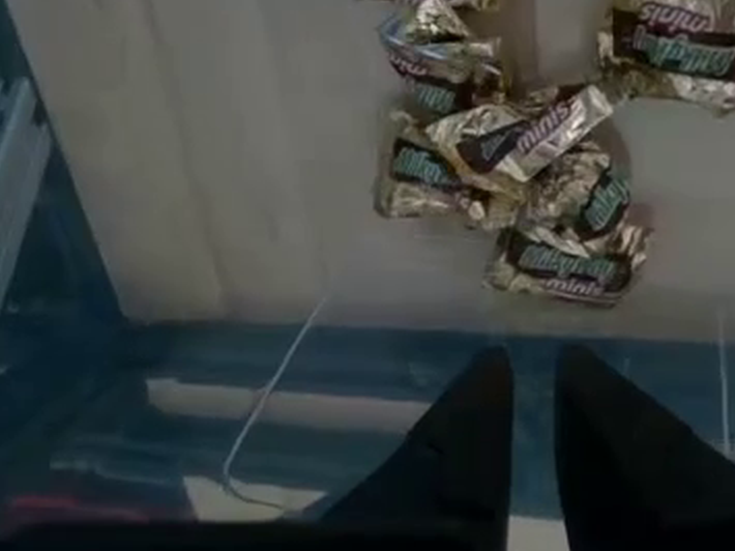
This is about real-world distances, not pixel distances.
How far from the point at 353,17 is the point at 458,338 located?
0.121 metres

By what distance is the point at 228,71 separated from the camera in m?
0.239

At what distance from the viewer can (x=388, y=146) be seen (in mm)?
219

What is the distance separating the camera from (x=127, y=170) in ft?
0.907

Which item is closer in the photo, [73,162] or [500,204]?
[500,204]

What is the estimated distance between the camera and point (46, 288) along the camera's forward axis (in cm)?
29.3

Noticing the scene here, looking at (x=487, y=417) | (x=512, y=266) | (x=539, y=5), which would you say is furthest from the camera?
(x=512, y=266)

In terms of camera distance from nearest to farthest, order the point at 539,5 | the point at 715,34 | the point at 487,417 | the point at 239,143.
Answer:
the point at 487,417
the point at 715,34
the point at 539,5
the point at 239,143

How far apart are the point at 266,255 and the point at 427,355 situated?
0.075 m

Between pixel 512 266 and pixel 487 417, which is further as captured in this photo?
pixel 512 266

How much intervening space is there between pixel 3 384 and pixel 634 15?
25.9 centimetres

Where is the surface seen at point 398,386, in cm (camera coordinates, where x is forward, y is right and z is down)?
(25.6, 1.3, 4.2)

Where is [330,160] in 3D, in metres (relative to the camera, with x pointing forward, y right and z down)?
(0.241, -0.012, -0.041)

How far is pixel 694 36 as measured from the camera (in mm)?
160

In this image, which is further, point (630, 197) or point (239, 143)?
point (239, 143)

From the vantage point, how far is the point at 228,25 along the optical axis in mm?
230

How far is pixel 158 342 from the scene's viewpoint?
0.308 meters

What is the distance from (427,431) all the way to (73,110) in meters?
0.244

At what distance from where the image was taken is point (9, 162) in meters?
0.271

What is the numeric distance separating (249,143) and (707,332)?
175mm

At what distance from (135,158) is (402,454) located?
0.759 feet

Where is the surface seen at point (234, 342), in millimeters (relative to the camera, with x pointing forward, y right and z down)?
(293, -54, 28)

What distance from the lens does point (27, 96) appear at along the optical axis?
27.4 cm
